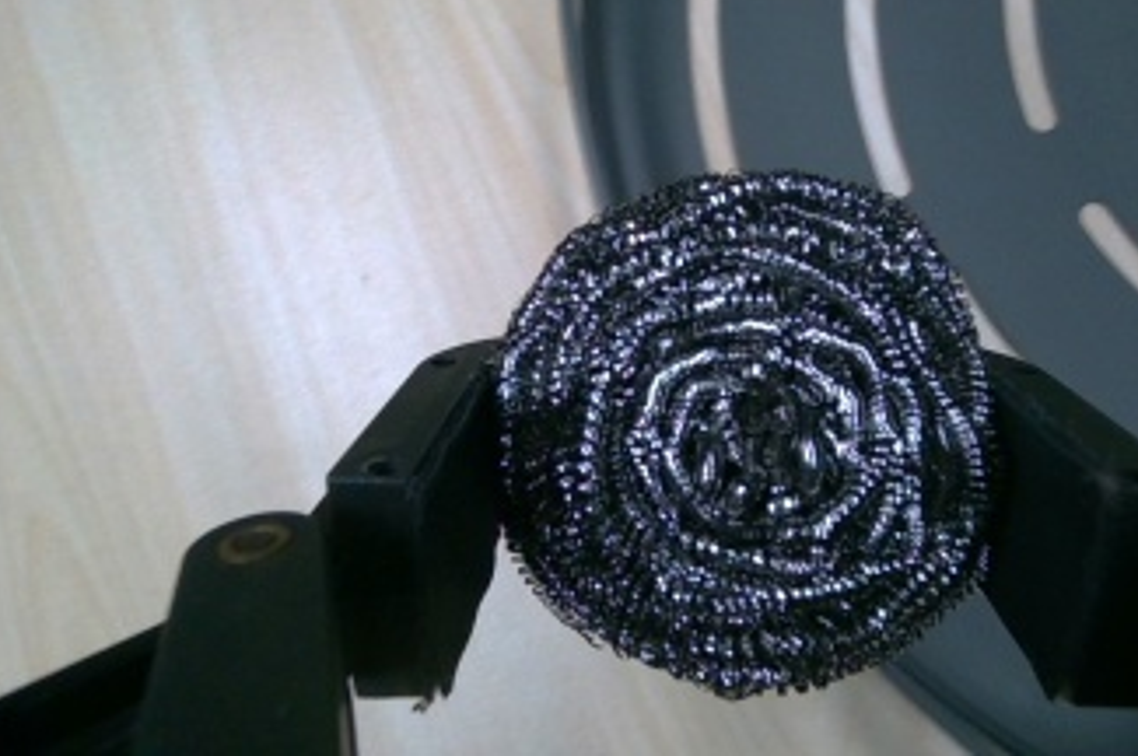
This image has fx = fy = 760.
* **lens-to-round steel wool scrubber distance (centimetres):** 6.5
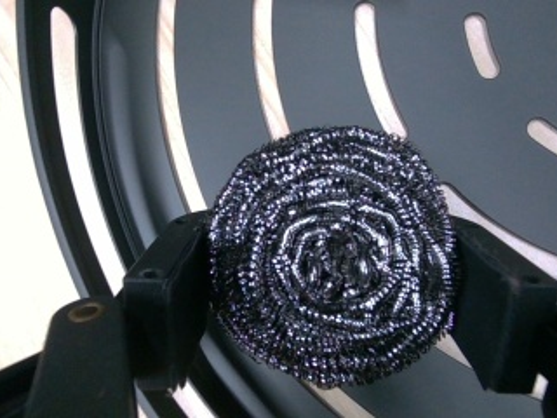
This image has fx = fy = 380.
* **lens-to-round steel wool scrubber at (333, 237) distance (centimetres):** 6.6
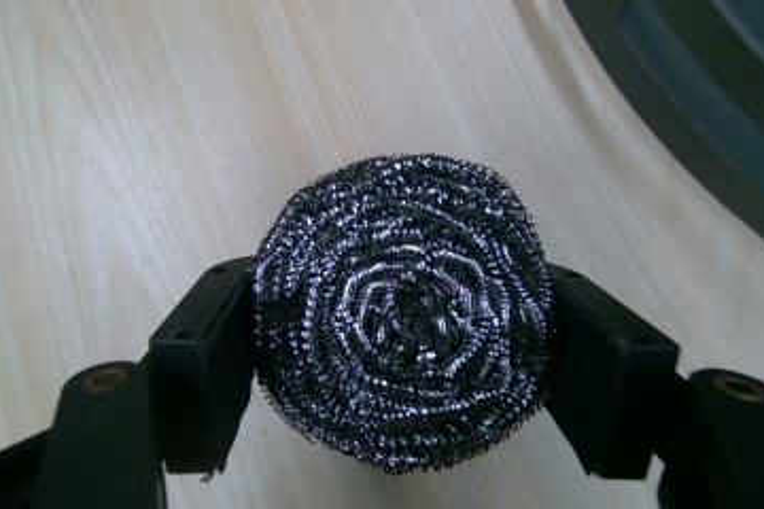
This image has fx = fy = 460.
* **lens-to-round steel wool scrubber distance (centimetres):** 6.5
